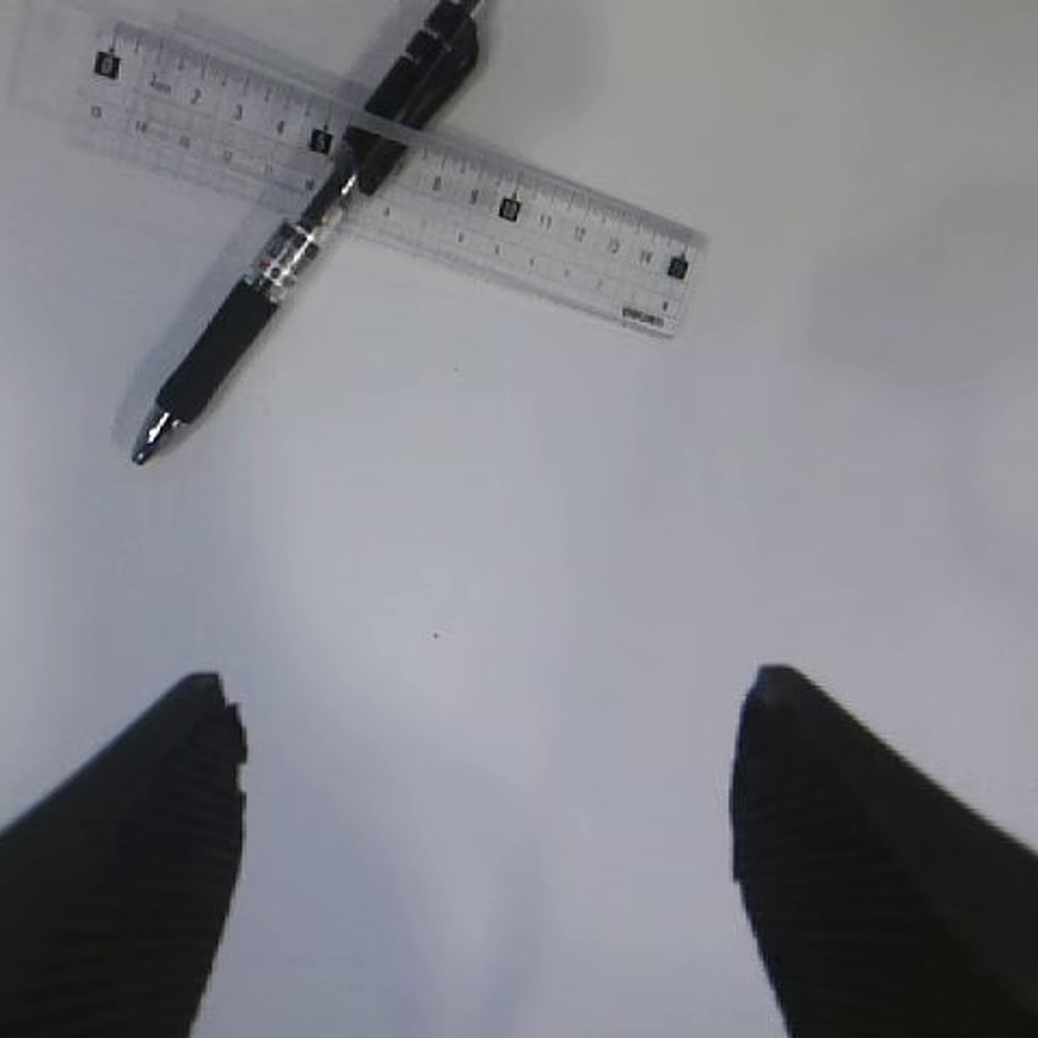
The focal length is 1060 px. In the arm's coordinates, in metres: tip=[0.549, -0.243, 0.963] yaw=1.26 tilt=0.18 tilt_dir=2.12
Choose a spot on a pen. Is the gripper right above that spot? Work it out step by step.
Pen: pixel (305, 241)
Going straight down, the gripper lands at: (394, 390)
Error right in the picture ≈ -0.021 m
Error up in the picture ≈ 0.039 m
Picture right, in the arm's axes = (cos(yaw), sin(yaw)) = (cos(1.26), sin(1.26)) = (0.306, 0.952)
Picture up, in the arm's axes = (-sin(yaw), cos(yaw)) = (-0.952, 0.306)
Move = error right · picture right + error up · picture up = -0.021 · (0.306, 0.952) + 0.039 · (-0.952, 0.306) = (-0.044, -0.008) m
Goal = tip + move = (0.549, -0.243) + (-0.044, -0.008) = (0.505, -0.251) m
Length of the move = √((-0.044)² + (-0.008)²) = 0.045 m
Lined up (within 0.02 m)? 0.045 ≥ 0.02, so no
